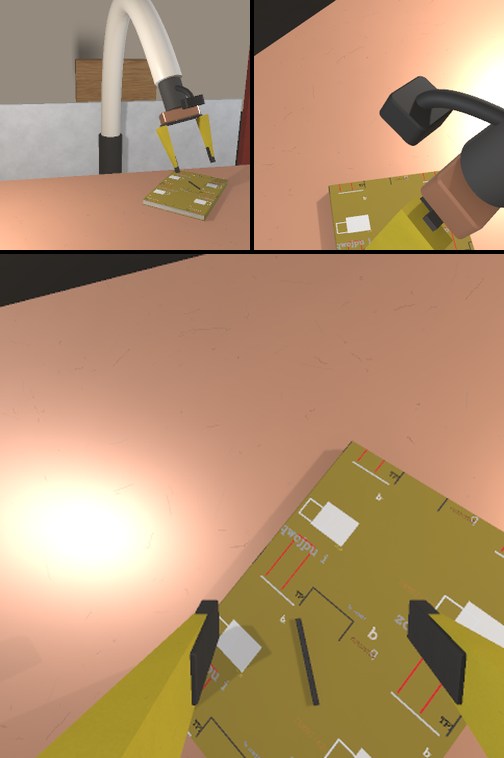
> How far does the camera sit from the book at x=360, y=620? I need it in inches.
Measured from the camera, the book at x=360, y=620 is 7.4 in away.
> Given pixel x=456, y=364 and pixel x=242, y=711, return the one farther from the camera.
When pixel x=456, y=364 and pixel x=242, y=711 are compared by camera distance, the farther is pixel x=456, y=364.
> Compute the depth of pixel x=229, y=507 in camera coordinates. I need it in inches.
In this image, the depth of pixel x=229, y=507 is roughly 10.0 in.
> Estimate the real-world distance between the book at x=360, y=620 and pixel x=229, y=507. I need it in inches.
The direct distance between the book at x=360, y=620 and pixel x=229, y=507 works out to 5.0 in.
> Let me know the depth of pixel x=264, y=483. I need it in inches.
The distance between the camera and pixel x=264, y=483 comes out to 9.8 in.
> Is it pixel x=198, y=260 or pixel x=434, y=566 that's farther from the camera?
Of pixel x=198, y=260 and pixel x=434, y=566, the camera is farther from pixel x=198, y=260.
